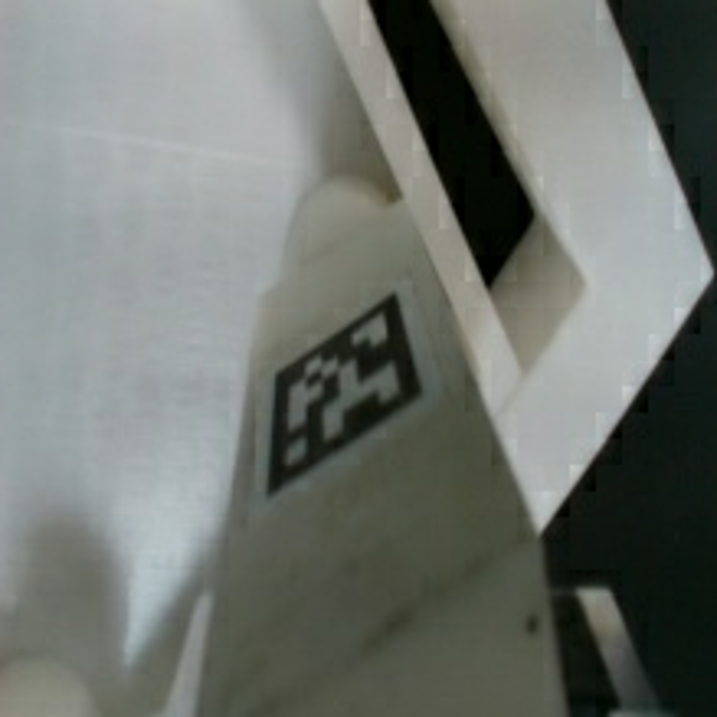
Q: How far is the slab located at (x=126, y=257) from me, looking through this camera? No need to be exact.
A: Relative to the camera, the slab located at (x=126, y=257) sits at a depth of 12 cm.
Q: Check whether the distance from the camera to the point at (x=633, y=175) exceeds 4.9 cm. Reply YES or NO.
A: YES.
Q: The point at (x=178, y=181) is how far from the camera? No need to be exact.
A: Along the camera's viewing axis, the point at (x=178, y=181) is 12 cm out.
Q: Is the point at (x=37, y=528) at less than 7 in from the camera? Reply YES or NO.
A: YES.
